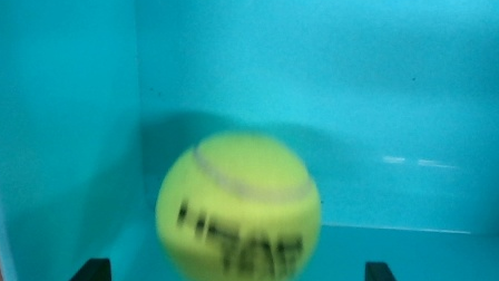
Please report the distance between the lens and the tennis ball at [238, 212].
It's roughly 17 centimetres from the lens.
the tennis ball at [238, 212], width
My estimate is 7 centimetres.
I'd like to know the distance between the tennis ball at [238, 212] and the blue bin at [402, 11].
roughly 11 centimetres
